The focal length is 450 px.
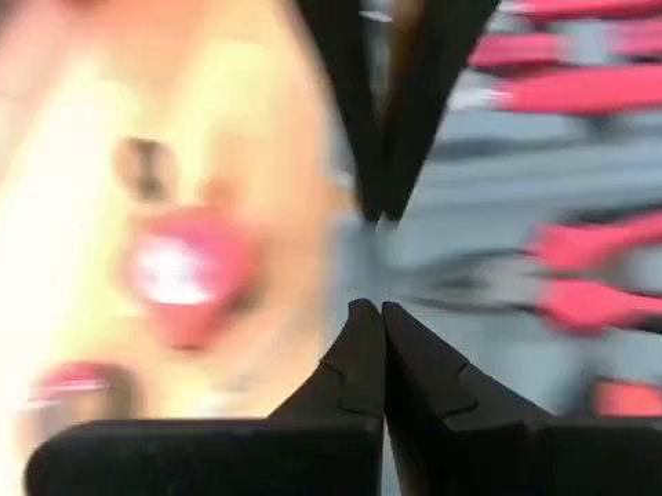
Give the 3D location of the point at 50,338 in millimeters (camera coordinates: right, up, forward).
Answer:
(-140, -45, 224)

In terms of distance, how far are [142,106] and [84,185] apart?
58 mm

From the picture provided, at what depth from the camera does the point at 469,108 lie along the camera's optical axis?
20.8cm

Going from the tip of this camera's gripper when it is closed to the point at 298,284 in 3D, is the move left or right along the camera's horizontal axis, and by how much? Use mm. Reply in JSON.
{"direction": "left", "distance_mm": 28}

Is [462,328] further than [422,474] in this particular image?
Yes

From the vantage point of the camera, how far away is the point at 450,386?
66mm

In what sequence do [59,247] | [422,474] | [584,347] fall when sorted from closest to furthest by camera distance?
[422,474] < [584,347] < [59,247]

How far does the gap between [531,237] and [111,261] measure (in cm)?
20.5

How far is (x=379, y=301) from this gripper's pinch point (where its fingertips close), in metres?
0.079

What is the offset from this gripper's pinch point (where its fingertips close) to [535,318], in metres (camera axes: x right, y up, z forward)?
(0.068, -0.008, 0.064)

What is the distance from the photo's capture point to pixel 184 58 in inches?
11.04

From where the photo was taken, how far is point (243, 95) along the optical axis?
0.261 m

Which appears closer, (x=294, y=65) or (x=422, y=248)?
(x=422, y=248)

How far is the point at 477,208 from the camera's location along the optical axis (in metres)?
0.190

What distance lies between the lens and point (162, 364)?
20.9 cm

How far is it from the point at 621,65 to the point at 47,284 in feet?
1.000

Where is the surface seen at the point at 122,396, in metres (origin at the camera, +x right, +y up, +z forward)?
(-0.096, -0.069, 0.206)

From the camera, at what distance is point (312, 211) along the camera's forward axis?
0.225 metres

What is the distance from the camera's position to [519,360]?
0.169 meters

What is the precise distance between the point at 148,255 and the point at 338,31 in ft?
0.507

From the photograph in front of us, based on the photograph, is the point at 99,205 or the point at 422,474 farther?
the point at 99,205

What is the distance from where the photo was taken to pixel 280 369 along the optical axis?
0.651 feet

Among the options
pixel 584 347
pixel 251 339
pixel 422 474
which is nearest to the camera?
pixel 422 474

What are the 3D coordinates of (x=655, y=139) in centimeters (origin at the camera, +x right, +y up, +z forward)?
(13.9, 4.6, 18.7)

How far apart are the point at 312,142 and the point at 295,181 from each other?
0.024m

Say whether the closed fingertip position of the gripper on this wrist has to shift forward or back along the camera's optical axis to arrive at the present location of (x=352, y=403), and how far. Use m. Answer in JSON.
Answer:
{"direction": "back", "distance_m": 0.048}

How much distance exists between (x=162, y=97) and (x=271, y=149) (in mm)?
84
